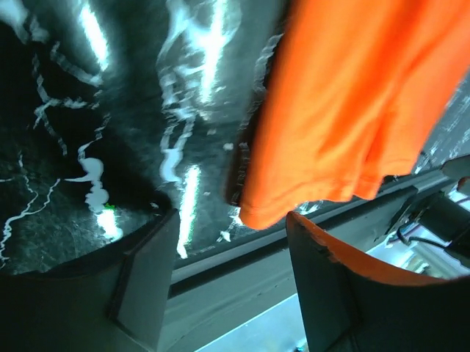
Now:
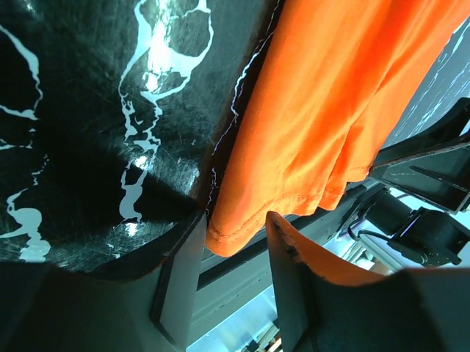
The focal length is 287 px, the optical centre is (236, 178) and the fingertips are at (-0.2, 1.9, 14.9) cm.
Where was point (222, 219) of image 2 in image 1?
[252, 193]
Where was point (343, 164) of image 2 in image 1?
[378, 151]
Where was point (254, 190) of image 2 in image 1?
[282, 168]
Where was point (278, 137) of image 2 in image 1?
[304, 115]
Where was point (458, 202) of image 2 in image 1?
out of view
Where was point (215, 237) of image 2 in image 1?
[246, 209]
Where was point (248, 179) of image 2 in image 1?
[275, 155]
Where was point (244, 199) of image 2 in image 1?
[273, 176]
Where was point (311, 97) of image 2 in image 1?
[334, 77]
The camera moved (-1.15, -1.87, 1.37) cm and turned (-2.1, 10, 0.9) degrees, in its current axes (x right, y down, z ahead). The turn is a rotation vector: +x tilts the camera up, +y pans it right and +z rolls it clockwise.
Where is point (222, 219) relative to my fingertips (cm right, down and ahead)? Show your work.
Same point in image 1: (252, 193)
Lens distortion: small
Without the rotation = (252, 193) rotated by (2.1, -10, -0.9) degrees = (202, 183)
Shift in y = 183 - 219 = -36 px
Pixels from centre = 183 - 178 = 5 px
Depth = (focal length * move down - pixels from centre * move ahead) / shift = (287 * (-1.87) - 5 * 1.37) / (-36) = (-536.69 - 6.85) / (-36) = -543.54 / (-36) = 15.1 cm
Right of the camera = (x - centre x) * depth / focal length = (222 - 236) * 15.1 / 287 = -0.7 cm
Down from the camera = (y - centre y) * depth / focal length = (219 - 178) * 15.1 / 287 = 2.2 cm
Offset = (right, down, depth) - fingertips = (-0.7, 2.2, 15.1) - (-0.2, 1.9, 14.9) = (-0.5, 0.3, 0.2) cm
Is that point where the fingertips would close? yes
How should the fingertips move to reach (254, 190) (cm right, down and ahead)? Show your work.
Same point in image 1: (282, 168)
Lens distortion: small
Without the rotation = (282, 168) rotated by (2.1, -10, -0.9) degrees = (231, 157)
Shift in y = 157 - 190 = -33 px
Pixels from centre = 157 - 178 = -21 px
Depth = (focal length * move down - pixels from centre * move ahead) / shift = (287 * (-1.87) - (-21) * 1.37) / (-33) = (-536.69 - (-28.77)) / (-33) = -507.92 / (-33) = 15.4 cm
Right of the camera = (x - centre x) * depth / focal length = (254 - 236) * 15.4 / 287 = 1.0 cm
Down from the camera = (y - centre y) * depth / focal length = (190 - 178) * 15.4 / 287 = 0.6 cm
Offset = (right, down, depth) - fingertips = (1.0, 0.6, 15.4) - (-0.2, 1.9, 14.9) = (1.2, -1.3, 0.5) cm
Is that point where the fingertips would close? maybe
